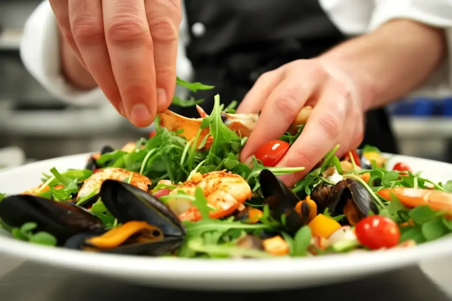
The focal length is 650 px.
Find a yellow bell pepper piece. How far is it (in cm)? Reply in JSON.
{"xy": [323, 226], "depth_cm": 37.5}
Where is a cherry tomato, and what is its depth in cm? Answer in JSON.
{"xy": [377, 232], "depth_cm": 34.2}
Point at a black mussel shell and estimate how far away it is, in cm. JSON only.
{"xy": [130, 248], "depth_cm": 33.6}
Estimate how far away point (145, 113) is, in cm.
42.9
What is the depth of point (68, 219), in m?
0.36
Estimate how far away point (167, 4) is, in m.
0.43
